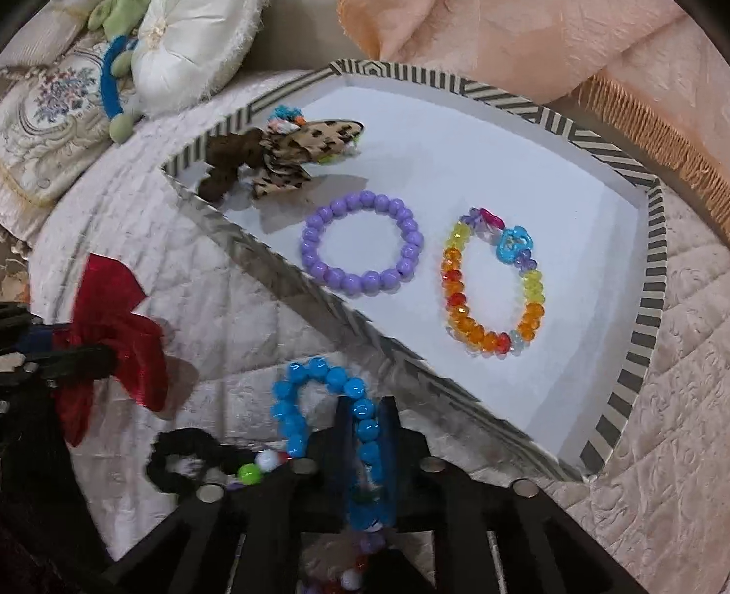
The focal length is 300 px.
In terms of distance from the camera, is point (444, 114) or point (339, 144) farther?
point (444, 114)

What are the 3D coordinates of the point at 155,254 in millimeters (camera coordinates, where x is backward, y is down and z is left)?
(-190, -37, 159)

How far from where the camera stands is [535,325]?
0.12 m

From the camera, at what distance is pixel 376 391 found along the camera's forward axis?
12.3cm

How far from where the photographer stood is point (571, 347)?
11.9cm

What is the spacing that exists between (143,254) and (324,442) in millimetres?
214

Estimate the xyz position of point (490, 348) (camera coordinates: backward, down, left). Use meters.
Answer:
(-0.120, 0.021, -0.054)

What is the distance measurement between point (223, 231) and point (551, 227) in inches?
8.20

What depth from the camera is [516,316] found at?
130 mm

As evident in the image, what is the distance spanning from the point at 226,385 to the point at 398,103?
0.905 feet

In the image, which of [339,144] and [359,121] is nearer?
[339,144]

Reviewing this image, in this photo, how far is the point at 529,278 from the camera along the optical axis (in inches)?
5.32

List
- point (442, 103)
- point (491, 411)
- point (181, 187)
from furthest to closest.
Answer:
1. point (442, 103)
2. point (181, 187)
3. point (491, 411)

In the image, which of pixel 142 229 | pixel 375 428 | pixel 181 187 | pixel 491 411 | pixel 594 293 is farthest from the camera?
pixel 142 229

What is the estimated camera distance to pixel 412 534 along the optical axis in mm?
90

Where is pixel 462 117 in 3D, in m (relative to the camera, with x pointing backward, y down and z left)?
(-0.225, -0.162, -0.086)

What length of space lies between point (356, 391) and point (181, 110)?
54.3 centimetres

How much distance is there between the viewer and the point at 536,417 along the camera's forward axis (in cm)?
10.7

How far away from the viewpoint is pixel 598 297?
12.9 centimetres

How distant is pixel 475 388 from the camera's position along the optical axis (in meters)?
0.12

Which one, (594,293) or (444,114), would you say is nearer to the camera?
(594,293)

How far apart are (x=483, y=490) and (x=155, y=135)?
0.56 metres

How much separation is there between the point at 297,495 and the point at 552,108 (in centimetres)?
38.1
